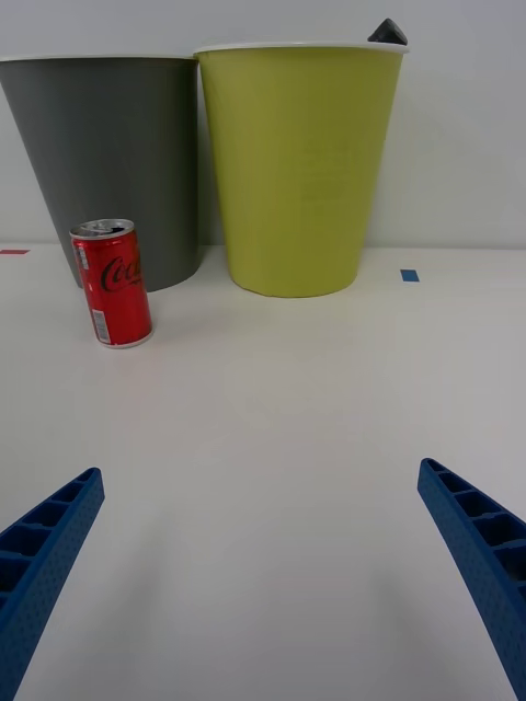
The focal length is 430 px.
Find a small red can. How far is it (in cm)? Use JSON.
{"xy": [111, 282], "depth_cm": 35.5}
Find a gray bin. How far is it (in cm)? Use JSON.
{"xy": [116, 164], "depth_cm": 41.3}
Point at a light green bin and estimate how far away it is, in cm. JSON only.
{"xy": [299, 164], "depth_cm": 39.3}
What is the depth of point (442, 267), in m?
0.544
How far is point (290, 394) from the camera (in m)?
0.330
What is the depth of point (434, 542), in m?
0.221
